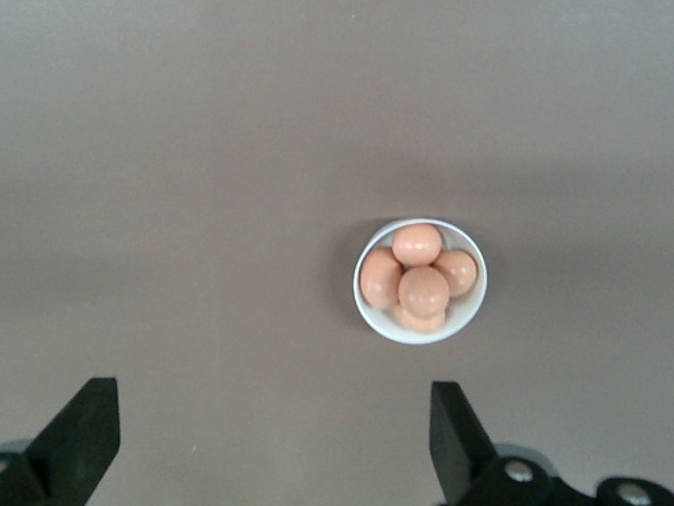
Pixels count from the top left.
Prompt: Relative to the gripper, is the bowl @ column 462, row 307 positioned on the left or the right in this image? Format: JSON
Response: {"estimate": "right"}

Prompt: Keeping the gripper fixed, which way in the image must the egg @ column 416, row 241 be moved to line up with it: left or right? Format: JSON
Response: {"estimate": "left"}

